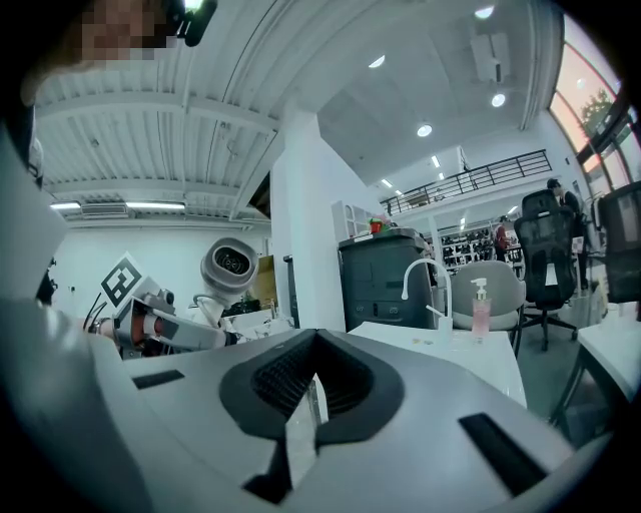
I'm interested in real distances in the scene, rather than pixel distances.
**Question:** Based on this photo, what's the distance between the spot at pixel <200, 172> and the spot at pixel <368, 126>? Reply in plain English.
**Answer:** 4.29 meters or so.

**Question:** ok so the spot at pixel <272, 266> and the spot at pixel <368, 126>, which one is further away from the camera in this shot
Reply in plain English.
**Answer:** The spot at pixel <368, 126> sits farther back.

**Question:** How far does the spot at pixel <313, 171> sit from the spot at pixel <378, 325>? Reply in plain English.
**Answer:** approx 1.11 meters

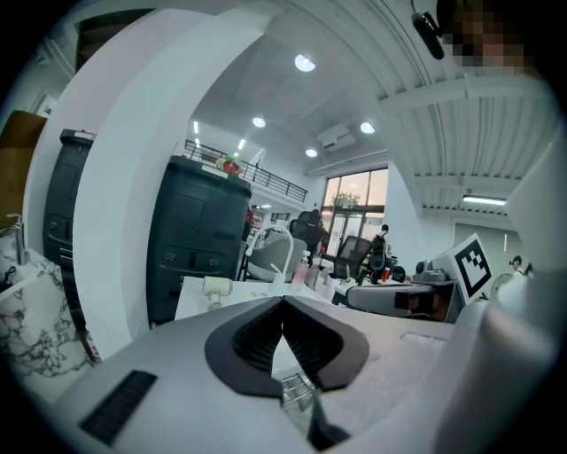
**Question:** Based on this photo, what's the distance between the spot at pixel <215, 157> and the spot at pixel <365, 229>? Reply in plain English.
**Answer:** 7.09 meters or so.

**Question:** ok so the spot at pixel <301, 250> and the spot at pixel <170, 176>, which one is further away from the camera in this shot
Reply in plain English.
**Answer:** The spot at pixel <301, 250> sits farther back.

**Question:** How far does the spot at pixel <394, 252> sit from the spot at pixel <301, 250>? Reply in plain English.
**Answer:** approx 4.45 meters

